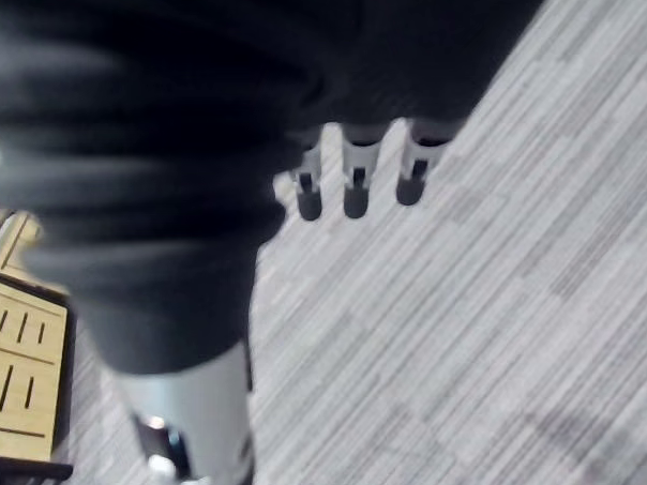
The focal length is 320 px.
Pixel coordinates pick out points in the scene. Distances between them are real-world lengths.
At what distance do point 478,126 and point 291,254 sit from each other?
1.872ft

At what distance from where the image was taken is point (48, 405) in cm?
113.4

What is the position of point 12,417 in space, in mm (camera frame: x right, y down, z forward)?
(-1060, 595, 1015)

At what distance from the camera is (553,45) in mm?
733

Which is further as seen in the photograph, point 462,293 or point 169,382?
point 462,293

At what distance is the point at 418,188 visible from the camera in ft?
0.534

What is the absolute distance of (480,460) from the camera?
1.488ft

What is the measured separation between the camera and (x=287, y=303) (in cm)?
87.0

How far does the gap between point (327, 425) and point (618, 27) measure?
968mm

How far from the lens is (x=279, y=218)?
0.067 m

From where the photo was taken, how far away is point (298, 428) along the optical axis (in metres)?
0.660

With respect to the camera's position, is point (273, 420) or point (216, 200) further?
point (273, 420)

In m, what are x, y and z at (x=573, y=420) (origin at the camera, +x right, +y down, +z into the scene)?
(0.321, 0.229, 0.417)

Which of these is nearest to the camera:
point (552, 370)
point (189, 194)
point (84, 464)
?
point (189, 194)

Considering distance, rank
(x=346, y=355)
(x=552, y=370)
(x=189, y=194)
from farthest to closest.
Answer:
1. (x=346, y=355)
2. (x=552, y=370)
3. (x=189, y=194)

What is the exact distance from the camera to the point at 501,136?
70.2cm

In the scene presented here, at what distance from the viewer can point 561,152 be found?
60.5 cm

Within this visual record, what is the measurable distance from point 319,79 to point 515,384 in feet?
1.809

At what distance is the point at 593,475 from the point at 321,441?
41.6 centimetres

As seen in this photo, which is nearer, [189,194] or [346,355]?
[189,194]

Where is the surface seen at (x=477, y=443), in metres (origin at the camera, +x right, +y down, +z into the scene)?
(0.222, 0.292, 0.466)

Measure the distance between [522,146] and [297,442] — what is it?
0.746 m

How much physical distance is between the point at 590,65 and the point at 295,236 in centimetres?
76.7
